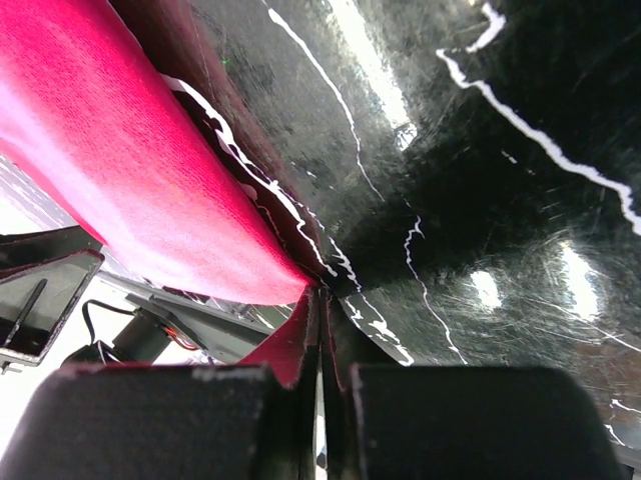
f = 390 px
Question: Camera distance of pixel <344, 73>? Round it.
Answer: approximately 0.07 meters

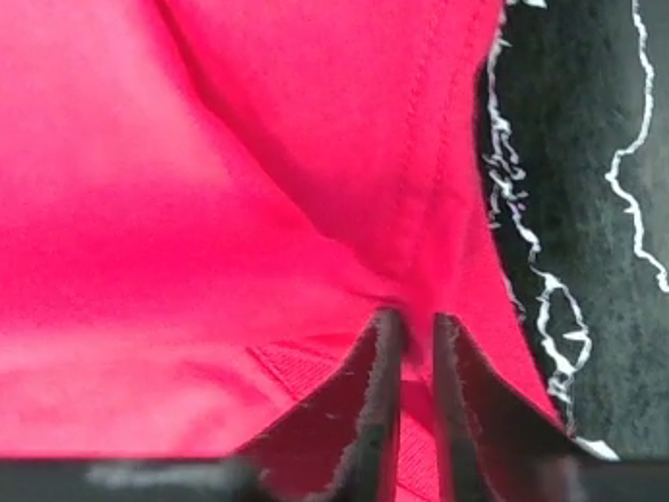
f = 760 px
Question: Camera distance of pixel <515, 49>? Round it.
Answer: approximately 0.17 meters

